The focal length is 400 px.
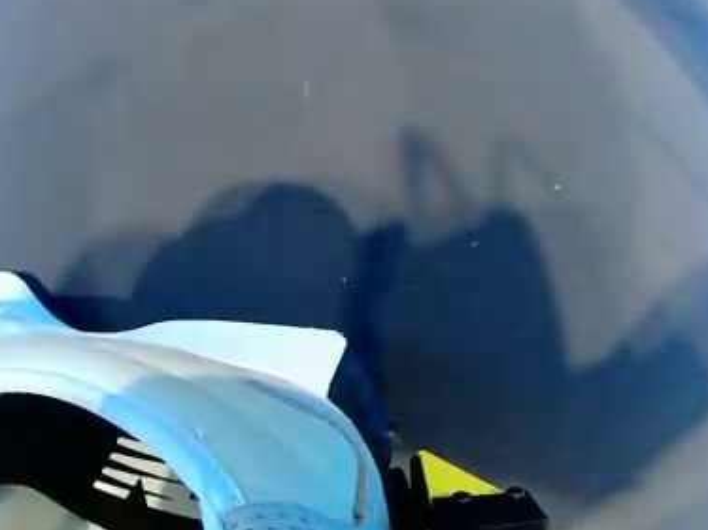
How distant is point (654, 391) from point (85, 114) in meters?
0.32

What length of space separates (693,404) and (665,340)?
0.06 metres

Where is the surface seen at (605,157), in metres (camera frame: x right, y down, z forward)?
(0.123, -0.057, 0.166)

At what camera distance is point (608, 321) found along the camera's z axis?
6.44 inches

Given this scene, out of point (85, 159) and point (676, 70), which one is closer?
point (85, 159)

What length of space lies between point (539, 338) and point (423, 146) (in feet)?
0.32

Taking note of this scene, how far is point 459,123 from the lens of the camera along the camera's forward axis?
16.1 centimetres

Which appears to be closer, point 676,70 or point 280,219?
point 280,219

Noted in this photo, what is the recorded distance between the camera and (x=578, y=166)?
165 mm

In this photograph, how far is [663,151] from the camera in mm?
170

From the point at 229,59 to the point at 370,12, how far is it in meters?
0.07

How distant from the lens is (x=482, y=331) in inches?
6.23

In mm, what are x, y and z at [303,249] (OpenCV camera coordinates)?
(-20, -6, 154)

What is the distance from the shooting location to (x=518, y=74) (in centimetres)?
16.4

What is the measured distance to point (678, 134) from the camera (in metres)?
0.17

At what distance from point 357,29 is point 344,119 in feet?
0.16

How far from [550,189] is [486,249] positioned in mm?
44

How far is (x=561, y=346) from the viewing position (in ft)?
0.53

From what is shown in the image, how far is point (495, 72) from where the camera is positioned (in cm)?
16.3

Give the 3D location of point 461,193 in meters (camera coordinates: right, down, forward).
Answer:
(0.044, -0.030, 0.160)
